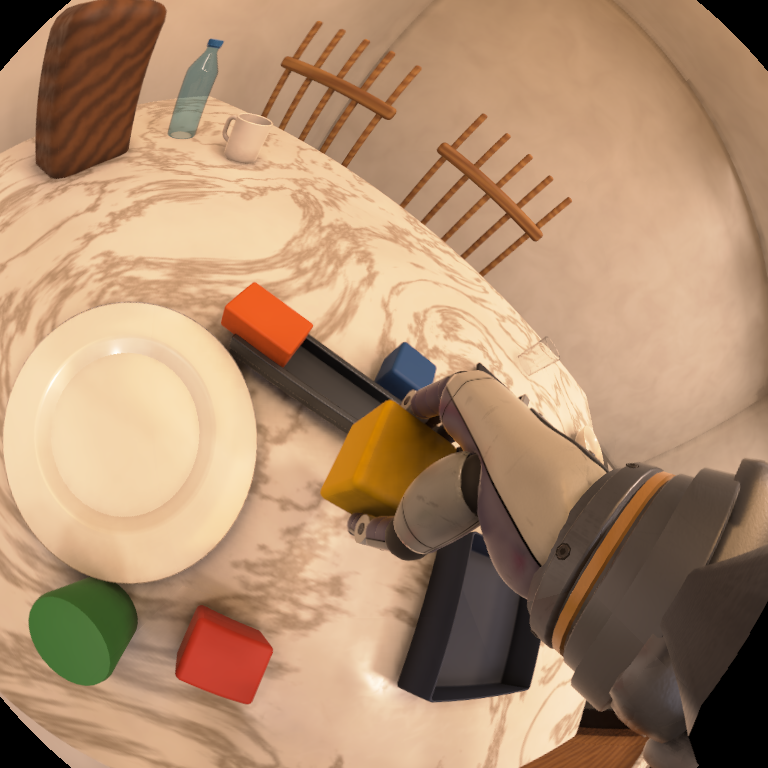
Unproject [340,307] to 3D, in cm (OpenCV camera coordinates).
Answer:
(-6.2, -11.0, 41.6)

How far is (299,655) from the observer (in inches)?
7.19

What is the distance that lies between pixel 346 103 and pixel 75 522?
8.945 ft

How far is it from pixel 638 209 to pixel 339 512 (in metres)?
2.789

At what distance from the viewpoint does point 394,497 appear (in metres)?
0.144

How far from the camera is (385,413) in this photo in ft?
0.550

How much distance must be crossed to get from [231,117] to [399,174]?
6.483 feet

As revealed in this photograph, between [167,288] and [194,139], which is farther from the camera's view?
[194,139]

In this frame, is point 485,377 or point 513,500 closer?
point 513,500

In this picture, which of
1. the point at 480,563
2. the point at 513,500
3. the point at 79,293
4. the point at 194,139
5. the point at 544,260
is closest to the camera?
the point at 513,500

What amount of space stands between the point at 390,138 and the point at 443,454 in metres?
2.494

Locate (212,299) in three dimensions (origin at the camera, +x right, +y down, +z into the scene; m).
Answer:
(-0.201, -0.099, 0.300)

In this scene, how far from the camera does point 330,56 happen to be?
37.13 inches

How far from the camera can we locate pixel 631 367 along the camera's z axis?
241.3 centimetres

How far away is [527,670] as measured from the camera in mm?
241

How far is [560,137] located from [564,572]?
254.3 centimetres

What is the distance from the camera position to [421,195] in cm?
204.6

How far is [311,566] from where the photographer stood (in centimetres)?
23.7

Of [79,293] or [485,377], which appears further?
[79,293]

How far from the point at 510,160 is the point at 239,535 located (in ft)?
8.204

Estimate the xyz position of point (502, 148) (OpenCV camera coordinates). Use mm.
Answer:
(864, -1717, 1578)

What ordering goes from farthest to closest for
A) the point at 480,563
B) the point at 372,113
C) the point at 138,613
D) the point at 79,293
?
the point at 372,113, the point at 480,563, the point at 79,293, the point at 138,613

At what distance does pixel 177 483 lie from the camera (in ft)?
0.655
